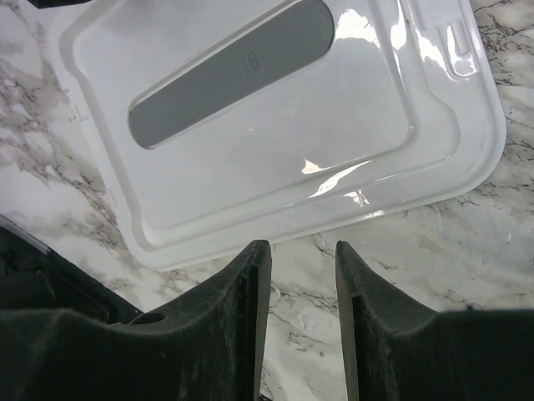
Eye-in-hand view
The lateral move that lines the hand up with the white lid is 3.3 centimeters to the right.
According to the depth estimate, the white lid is 21.0 centimeters from the camera.
